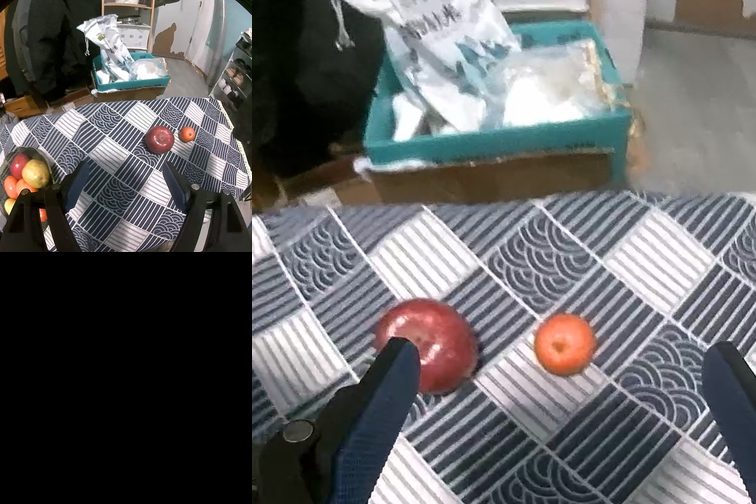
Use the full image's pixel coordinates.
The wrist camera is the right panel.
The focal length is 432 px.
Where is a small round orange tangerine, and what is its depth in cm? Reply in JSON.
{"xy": [565, 343], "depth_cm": 29.4}
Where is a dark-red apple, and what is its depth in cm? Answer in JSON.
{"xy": [429, 352], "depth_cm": 26.9}
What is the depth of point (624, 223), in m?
0.381
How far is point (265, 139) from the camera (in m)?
0.575
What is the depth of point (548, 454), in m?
0.278
